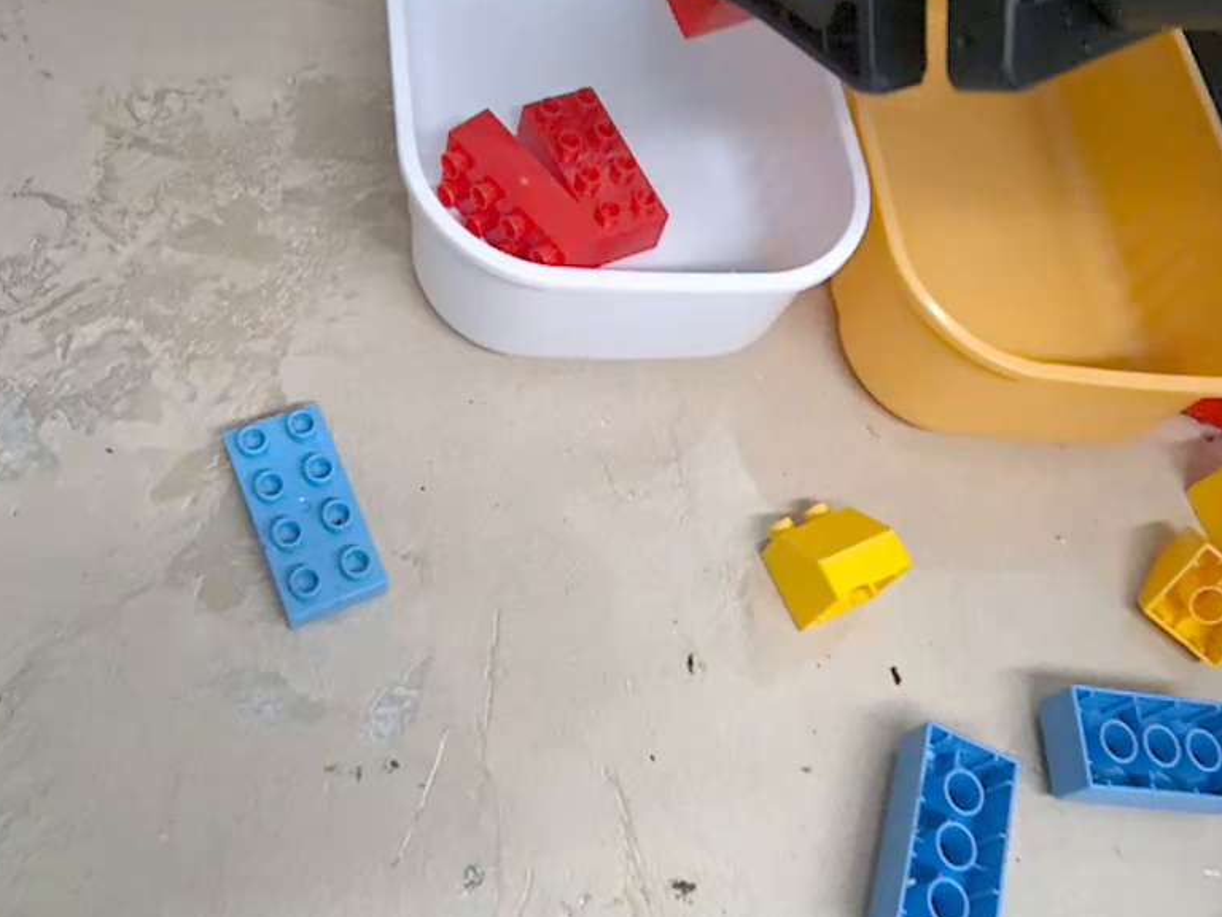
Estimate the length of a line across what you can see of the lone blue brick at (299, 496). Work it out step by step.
Physical size ≈ 6.5 cm
Opposite edges: (270, 414), (341, 610)
Apparent size = √((341 − 270)² + (610 − 414)²) = 208 px
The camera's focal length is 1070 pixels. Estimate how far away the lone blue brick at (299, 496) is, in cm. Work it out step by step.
Distance = focal length × physical size ÷ apparent size = 1070 × 6.5 ÷ 208 = 33.4 cm
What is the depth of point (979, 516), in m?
0.40
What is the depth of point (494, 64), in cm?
44.6
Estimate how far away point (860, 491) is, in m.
0.40
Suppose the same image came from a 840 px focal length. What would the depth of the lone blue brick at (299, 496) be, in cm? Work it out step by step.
Distance = focal length × physical size ÷ apparent size = 840 × 6.5 ÷ 208 = 26.2 cm
